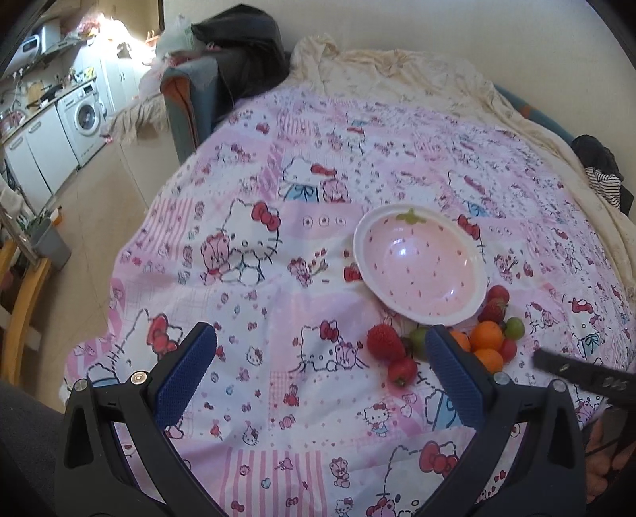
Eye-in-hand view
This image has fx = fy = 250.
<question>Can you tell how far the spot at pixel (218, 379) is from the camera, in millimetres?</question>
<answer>approximately 193 mm</answer>
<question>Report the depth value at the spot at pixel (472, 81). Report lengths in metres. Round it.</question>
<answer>approximately 0.95 m</answer>
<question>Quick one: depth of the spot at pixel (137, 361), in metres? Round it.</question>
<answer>approximately 0.18 m</answer>
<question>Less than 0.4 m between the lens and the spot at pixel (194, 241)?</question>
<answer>yes</answer>
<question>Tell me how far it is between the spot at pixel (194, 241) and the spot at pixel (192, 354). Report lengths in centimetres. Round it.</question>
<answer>approximately 23 cm</answer>
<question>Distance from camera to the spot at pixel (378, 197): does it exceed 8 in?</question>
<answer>yes</answer>
